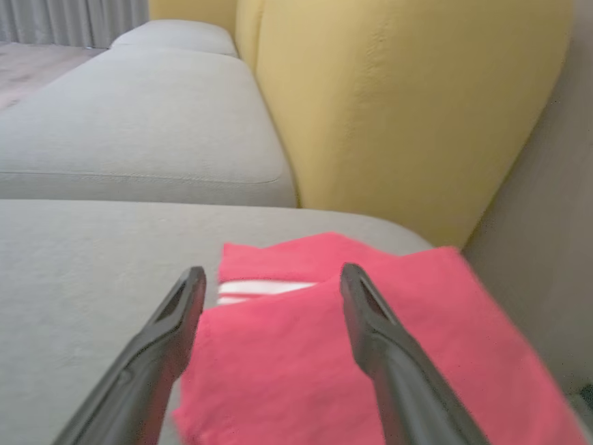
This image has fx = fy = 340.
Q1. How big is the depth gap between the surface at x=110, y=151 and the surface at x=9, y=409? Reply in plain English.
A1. The offset in depth of the surface at x=110, y=151 relative to the surface at x=9, y=409 is 33.8 cm.

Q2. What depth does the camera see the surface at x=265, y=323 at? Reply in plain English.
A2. The camera's distance to the surface at x=265, y=323 comes out to 16.2 cm.

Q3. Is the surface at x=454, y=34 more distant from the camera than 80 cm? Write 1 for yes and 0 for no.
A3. 0

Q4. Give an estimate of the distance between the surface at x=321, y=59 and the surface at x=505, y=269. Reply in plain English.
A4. The straight-line distance between the surface at x=321, y=59 and the surface at x=505, y=269 is 44.9 cm.

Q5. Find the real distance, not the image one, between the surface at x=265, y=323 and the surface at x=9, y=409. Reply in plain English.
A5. The distance separating the surface at x=265, y=323 and the surface at x=9, y=409 is roughly 13.9 cm.

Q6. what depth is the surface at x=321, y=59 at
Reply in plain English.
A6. Relative to the camera, the surface at x=321, y=59 sits at a depth of 54.2 cm.

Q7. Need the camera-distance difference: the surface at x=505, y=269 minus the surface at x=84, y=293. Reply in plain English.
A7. Along the viewing axis, the surface at x=505, y=269 lies beyond the surface at x=84, y=293 by 35.0 cm.

